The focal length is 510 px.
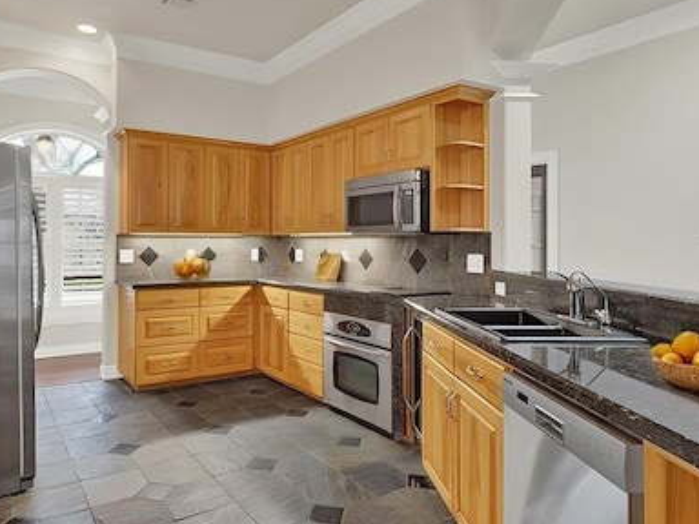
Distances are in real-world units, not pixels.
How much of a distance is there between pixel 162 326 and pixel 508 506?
128 inches

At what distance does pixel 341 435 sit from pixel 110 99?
3531 millimetres

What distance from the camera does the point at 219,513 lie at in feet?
7.94

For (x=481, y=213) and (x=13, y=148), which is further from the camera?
(x=481, y=213)

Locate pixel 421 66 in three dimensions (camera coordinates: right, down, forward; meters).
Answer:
(0.46, -1.30, 3.36)

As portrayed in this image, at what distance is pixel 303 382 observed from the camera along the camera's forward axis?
414cm

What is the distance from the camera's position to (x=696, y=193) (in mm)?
4217

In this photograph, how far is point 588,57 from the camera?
4.81 m

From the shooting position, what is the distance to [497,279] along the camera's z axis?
3.33 m

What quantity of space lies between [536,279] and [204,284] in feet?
9.00

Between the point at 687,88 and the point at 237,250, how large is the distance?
4144 millimetres

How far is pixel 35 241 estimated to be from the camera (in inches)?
103

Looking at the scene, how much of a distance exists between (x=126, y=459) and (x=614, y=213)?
431 centimetres

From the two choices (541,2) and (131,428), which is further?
(131,428)

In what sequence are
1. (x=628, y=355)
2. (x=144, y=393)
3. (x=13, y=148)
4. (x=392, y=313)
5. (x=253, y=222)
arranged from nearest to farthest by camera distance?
(x=628, y=355) → (x=13, y=148) → (x=392, y=313) → (x=144, y=393) → (x=253, y=222)

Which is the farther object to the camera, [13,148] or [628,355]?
[13,148]

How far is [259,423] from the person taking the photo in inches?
141

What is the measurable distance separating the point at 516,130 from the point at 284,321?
232 cm

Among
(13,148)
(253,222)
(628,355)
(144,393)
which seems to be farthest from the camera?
(253,222)

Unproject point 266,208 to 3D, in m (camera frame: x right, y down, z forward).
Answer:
(-0.87, -0.56, 5.15)

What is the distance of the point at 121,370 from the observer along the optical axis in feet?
14.9

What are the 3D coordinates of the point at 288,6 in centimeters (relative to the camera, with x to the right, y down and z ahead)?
(-47, -195, 374)

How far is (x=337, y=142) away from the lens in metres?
4.27
